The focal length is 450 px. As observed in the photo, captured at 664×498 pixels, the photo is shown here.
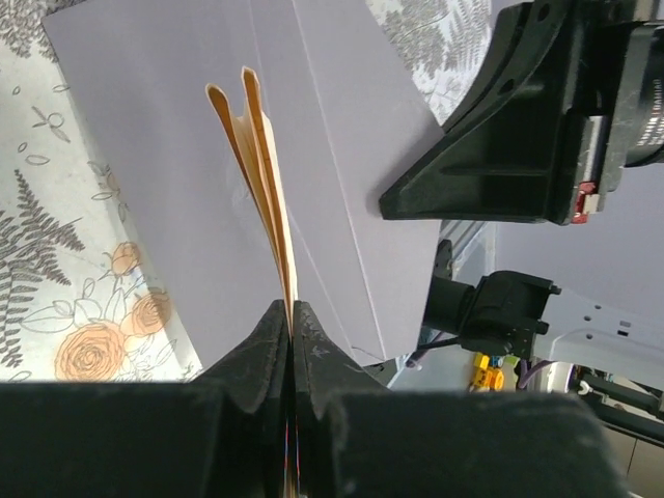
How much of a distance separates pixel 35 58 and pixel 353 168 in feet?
0.50

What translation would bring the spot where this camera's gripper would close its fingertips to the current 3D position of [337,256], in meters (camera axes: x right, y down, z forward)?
(0.017, -0.016, 0.081)

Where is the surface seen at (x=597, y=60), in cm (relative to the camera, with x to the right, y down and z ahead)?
(11.6, -8.3, 20.5)

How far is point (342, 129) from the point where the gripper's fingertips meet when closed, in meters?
0.10

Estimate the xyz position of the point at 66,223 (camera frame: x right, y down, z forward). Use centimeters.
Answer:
(-13.2, -1.3, 21.2)

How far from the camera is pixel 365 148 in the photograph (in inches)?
8.57

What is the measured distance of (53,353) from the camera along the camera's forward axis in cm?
21.7

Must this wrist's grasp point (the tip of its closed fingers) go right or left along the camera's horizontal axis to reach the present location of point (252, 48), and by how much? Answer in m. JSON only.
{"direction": "left", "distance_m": 0.023}

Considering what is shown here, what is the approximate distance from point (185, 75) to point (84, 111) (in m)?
0.05

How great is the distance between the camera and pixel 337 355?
96mm

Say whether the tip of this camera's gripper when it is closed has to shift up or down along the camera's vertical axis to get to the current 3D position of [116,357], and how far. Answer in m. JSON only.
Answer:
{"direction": "down", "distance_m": 0.042}

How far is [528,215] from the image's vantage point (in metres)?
0.23

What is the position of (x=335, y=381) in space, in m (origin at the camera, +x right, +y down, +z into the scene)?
(0.001, 0.024, 0.082)

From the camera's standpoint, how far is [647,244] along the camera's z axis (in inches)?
27.58

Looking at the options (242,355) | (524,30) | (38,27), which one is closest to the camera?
(242,355)

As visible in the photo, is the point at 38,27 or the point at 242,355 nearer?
the point at 242,355

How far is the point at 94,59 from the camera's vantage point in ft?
0.69

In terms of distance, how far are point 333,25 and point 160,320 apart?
0.629 ft

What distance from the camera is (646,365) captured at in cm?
41.3

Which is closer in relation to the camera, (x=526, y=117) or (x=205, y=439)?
(x=205, y=439)

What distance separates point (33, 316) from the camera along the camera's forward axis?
20.6 cm

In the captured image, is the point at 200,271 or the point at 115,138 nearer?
the point at 115,138

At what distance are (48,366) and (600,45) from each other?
0.988ft

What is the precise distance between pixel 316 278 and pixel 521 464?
200 millimetres

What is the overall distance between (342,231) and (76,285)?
0.14 m

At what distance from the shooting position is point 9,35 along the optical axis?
0.18 meters

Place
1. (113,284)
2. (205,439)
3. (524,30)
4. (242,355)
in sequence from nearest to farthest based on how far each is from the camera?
1. (205,439)
2. (242,355)
3. (524,30)
4. (113,284)
